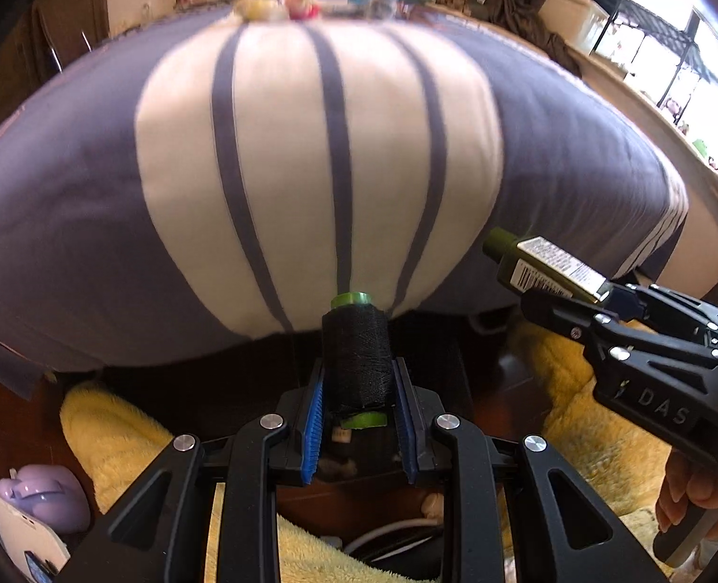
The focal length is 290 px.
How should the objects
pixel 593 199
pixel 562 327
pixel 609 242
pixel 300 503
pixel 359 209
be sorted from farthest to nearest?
pixel 300 503 > pixel 609 242 > pixel 593 199 > pixel 359 209 > pixel 562 327

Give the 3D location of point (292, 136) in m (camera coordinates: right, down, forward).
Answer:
(-0.032, -0.073, 0.122)

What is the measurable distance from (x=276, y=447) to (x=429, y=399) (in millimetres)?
51

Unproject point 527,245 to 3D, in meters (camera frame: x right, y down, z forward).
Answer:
(0.089, -0.024, 0.134)

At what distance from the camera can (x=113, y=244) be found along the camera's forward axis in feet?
0.398

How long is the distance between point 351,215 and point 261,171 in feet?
0.183

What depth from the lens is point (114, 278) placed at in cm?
13.7

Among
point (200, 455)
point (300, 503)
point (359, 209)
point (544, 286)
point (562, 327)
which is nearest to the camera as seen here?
point (200, 455)

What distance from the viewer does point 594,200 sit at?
0.614ft

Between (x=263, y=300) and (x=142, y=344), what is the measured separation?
130 mm

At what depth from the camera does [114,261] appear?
12.9 centimetres

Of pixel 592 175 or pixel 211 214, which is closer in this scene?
pixel 211 214

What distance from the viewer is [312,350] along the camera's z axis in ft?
1.041

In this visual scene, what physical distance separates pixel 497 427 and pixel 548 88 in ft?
1.965

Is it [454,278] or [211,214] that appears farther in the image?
[454,278]

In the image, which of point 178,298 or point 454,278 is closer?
point 178,298

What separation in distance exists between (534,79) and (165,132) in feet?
0.891

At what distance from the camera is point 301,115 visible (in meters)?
0.119

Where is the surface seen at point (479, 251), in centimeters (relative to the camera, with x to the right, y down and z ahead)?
(9.6, -3.2, 21.8)

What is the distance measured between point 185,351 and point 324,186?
0.215m

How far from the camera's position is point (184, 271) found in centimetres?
15.3

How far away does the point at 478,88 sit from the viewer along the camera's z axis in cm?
13.5

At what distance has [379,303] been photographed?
10.42 inches
